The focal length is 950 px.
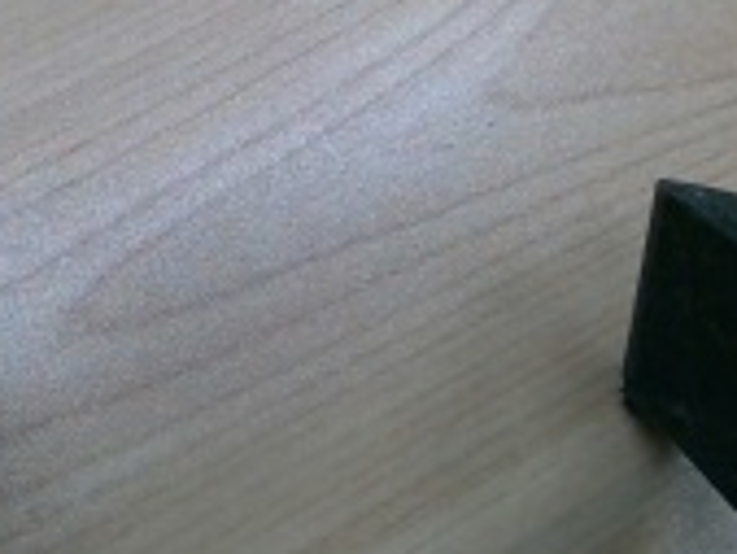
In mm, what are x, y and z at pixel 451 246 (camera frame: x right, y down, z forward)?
(9, -4, 115)

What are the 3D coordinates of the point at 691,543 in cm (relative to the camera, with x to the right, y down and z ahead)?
(3.1, 2.6, 10.7)

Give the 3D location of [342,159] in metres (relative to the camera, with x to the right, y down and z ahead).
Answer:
(-0.003, -0.014, 0.117)

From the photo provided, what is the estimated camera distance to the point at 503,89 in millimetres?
125

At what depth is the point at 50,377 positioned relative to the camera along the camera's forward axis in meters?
0.100

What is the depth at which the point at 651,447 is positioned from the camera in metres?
0.110

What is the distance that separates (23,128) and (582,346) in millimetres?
70

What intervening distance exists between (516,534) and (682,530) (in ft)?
0.056

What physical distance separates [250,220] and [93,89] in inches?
1.05

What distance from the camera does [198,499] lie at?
3.87 inches

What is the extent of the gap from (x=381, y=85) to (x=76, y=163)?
40 mm

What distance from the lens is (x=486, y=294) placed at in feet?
0.372

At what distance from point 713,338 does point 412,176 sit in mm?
41

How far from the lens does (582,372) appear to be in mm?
112

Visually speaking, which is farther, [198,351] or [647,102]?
[647,102]

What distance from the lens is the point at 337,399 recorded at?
0.346ft

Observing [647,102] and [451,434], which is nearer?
[451,434]

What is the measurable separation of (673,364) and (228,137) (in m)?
0.055

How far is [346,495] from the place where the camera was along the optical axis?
10.2cm

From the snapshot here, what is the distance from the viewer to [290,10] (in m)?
0.124

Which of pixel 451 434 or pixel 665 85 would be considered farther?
pixel 665 85
